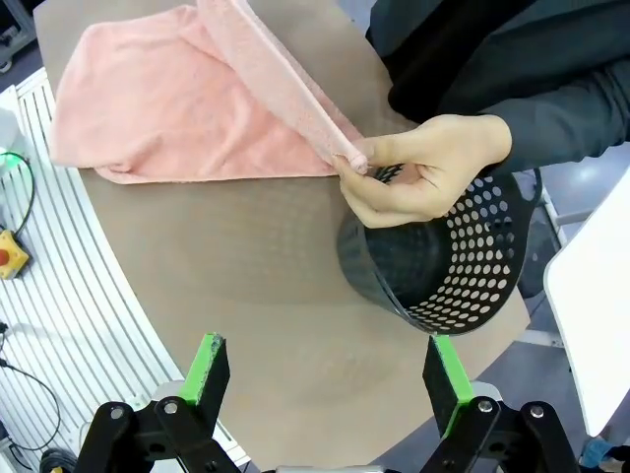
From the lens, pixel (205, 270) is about 21.0 in away.
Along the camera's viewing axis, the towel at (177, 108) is 21.6 in out.
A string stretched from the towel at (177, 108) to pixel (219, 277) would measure 11.7 in.
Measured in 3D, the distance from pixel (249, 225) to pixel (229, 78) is 10.5 in.
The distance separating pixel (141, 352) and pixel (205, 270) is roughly 10.7 in.
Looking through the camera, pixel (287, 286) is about 21.8 in away.
